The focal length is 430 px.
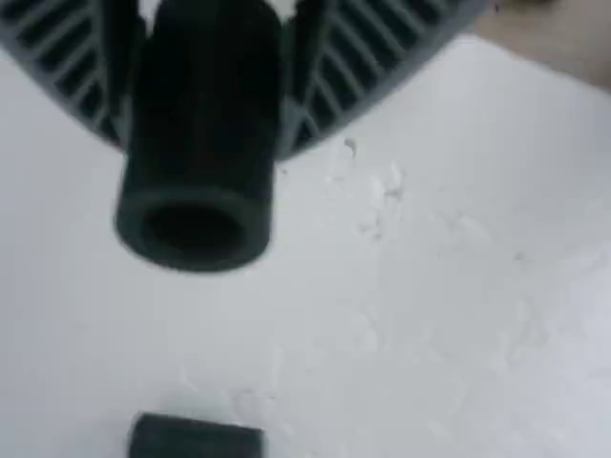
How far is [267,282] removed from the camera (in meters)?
0.25

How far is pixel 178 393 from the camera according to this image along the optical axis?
0.25m

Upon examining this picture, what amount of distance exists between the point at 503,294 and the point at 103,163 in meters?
0.25

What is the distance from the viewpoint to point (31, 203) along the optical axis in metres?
0.24

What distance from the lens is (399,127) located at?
10.01 inches

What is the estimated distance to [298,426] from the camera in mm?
258

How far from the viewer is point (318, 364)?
10.12 inches

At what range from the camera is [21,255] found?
0.789ft

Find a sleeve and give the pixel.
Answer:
(196,191)

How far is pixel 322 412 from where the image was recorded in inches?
10.18

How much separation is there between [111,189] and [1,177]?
59 millimetres

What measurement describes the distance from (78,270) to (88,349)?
0.04m

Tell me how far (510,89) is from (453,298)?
12.9 cm

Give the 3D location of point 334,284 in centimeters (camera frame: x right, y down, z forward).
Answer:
(1.1, 3.3, 25.6)

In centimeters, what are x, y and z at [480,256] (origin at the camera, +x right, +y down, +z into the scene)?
(10.0, 1.6, 26.2)
